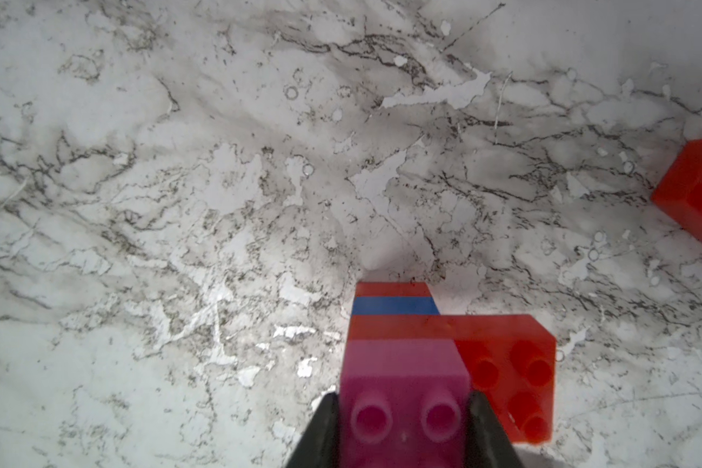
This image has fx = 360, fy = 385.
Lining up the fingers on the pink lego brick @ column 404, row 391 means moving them 1mm left and 16mm up.
